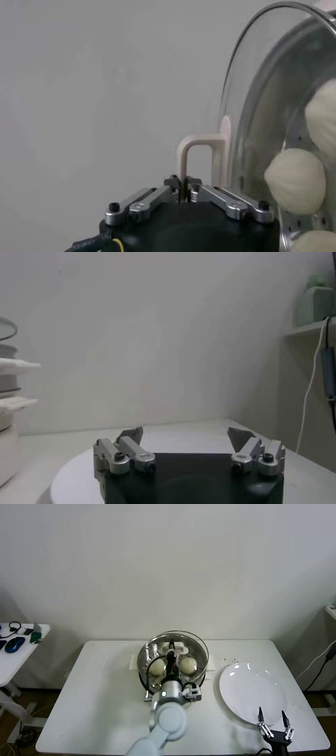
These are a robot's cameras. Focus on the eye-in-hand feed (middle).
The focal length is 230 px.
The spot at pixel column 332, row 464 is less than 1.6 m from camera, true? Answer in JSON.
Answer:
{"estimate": true}
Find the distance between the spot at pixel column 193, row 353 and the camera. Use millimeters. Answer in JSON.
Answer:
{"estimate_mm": 717}
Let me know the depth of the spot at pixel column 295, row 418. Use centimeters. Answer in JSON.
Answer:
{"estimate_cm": 77.8}
